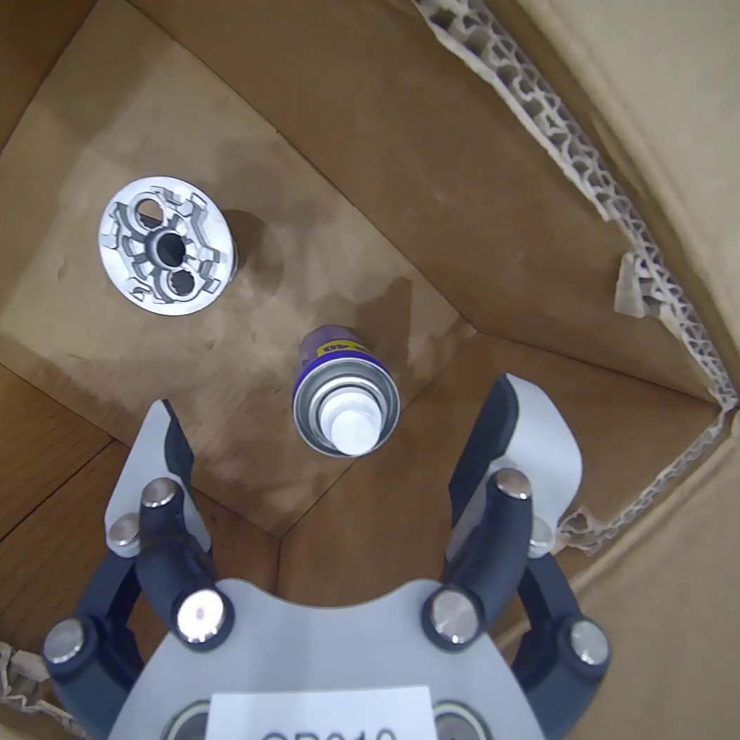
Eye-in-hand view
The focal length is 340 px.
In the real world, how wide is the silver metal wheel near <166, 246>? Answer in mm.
The silver metal wheel near <166, 246> is approximately 59 millimetres in width.
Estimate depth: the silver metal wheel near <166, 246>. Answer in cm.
From the viewpoint of this photo, the silver metal wheel near <166, 246> is 14.9 centimetres away.
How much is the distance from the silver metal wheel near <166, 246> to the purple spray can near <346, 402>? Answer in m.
Straight-line distance, the silver metal wheel near <166, 246> to the purple spray can near <346, 402>: 0.110 metres.
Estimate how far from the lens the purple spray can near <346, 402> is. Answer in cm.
The range from the camera to the purple spray can near <346, 402> is 12.1 centimetres.
